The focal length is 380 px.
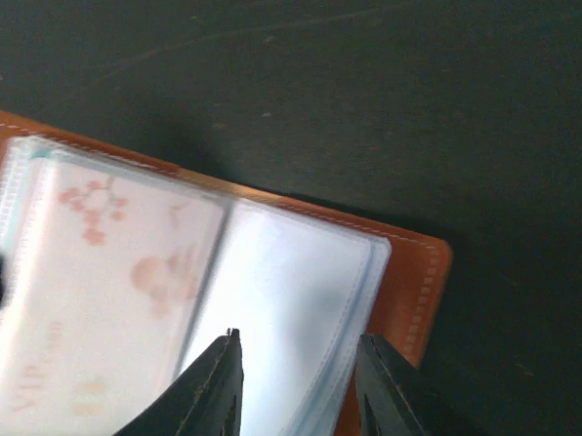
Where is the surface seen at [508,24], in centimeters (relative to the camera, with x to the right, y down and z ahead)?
(6.8, -6.0, 11.9)

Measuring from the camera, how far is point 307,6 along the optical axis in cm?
14.1

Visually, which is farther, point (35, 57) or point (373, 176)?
point (35, 57)

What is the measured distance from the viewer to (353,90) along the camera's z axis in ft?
0.435

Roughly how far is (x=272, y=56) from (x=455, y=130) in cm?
7.1

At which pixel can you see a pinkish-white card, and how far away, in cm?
[106,299], 11.1 cm

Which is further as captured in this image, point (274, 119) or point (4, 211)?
point (274, 119)

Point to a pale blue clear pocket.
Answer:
(292, 299)

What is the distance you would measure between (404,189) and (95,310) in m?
0.101

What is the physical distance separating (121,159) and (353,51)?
86 millimetres

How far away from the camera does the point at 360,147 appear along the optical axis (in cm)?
13.0

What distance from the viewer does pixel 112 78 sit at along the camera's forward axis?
0.551 feet

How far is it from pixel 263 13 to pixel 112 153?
3.22 inches

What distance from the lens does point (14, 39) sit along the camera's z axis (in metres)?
0.191

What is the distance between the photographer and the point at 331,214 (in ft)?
0.426

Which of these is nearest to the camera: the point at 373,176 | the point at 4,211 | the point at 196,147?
the point at 4,211

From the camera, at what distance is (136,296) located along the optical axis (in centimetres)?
11.6

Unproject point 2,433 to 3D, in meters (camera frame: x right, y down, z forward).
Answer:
(-0.080, 0.060, 0.104)

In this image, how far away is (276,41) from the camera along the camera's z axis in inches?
5.66
